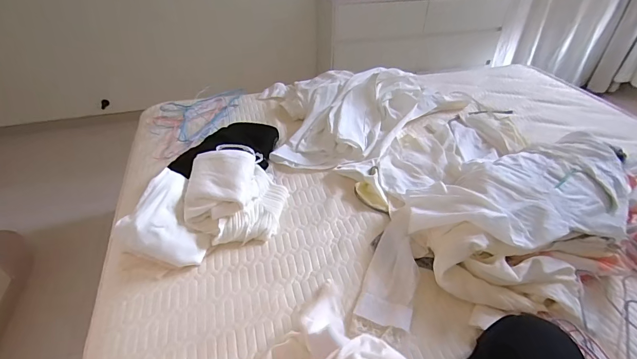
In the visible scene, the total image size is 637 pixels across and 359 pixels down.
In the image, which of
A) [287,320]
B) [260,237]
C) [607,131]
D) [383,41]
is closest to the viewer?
[287,320]

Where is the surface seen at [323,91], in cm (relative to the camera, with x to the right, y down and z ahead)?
(1.9, -30.7, 118.8)

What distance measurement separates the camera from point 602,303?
2.198 ft

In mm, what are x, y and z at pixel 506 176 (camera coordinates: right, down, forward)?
(414, -7, 752)

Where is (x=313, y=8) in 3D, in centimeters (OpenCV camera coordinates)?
(-3.4, -109.2, 218.1)

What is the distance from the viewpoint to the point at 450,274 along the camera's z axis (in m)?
0.650

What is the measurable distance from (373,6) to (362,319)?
6.242 feet

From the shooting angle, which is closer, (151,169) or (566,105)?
(151,169)

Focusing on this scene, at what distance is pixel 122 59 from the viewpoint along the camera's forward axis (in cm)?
235.9

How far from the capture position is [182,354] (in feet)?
1.963

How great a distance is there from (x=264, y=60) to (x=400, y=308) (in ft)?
7.217

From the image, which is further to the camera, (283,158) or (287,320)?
(283,158)

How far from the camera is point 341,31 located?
2.142 meters

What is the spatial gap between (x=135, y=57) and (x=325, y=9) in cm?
137.2

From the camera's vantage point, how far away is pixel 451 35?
6.948ft

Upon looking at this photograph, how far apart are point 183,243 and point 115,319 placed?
0.589ft

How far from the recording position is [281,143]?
106.5cm

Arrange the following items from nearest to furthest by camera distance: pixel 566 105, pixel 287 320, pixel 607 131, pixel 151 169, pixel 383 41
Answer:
pixel 287 320, pixel 151 169, pixel 607 131, pixel 566 105, pixel 383 41

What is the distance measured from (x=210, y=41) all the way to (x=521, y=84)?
201.5 centimetres

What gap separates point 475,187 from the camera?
29.73 inches

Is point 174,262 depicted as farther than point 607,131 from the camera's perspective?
No

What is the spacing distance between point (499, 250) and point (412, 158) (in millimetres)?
404

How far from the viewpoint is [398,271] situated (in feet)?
2.320
